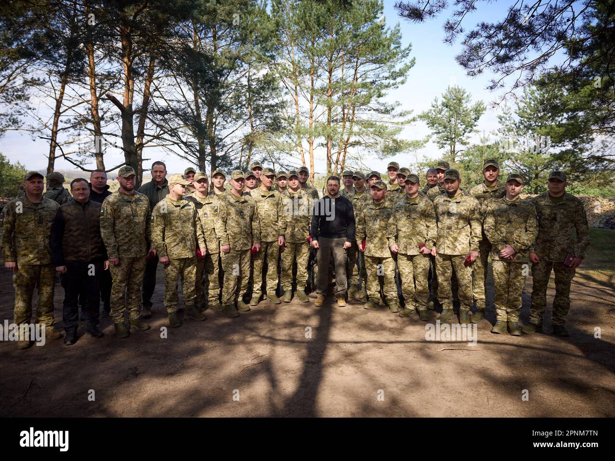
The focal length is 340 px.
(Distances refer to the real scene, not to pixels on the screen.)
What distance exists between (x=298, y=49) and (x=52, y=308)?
18214 mm

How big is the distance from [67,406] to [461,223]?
5.53m

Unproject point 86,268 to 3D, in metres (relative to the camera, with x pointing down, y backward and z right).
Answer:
(0.54, -4.87, -3.20)

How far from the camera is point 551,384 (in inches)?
142

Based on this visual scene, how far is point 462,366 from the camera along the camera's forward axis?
159 inches

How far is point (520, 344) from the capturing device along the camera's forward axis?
4.65 m

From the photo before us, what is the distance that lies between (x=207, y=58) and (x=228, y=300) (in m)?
8.64

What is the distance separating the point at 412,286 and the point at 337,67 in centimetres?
1663

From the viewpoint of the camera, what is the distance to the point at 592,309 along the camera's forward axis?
19.9 ft

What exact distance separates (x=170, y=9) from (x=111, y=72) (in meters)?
4.11

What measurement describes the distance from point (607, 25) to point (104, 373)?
7.47m

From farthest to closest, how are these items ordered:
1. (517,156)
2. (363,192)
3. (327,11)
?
(517,156), (327,11), (363,192)

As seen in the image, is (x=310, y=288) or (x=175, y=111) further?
(x=175, y=111)

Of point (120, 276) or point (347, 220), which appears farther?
point (347, 220)

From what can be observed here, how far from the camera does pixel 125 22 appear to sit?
8.44m

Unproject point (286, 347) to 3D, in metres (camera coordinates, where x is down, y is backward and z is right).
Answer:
(1.63, -4.67, -0.29)

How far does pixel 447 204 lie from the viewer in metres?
5.50

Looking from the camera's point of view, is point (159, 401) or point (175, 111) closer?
point (159, 401)

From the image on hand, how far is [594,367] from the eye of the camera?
3953mm

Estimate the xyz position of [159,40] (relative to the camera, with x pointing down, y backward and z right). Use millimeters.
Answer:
(-5260, -9316, -4091)

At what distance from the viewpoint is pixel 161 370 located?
4.04 metres

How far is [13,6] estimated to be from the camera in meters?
7.15

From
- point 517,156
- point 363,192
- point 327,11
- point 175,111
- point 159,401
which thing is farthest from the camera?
point 517,156
